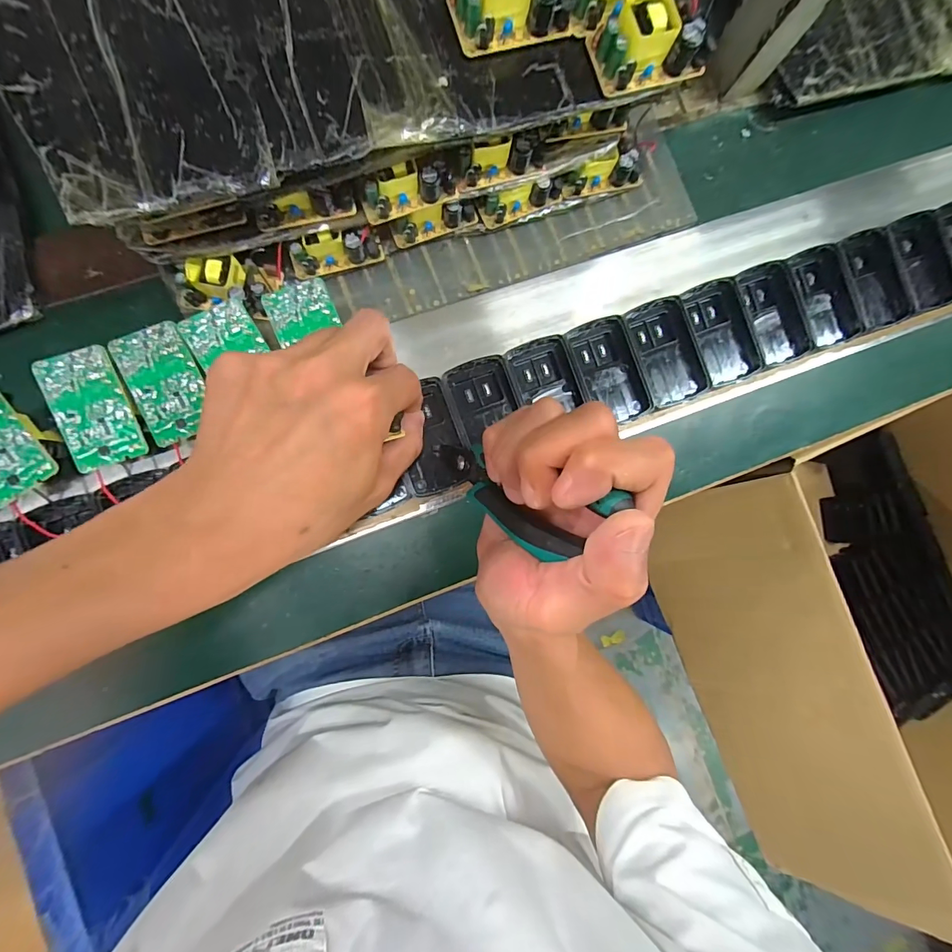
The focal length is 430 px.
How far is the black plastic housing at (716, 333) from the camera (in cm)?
30.0
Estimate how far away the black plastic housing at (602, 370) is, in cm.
29.1
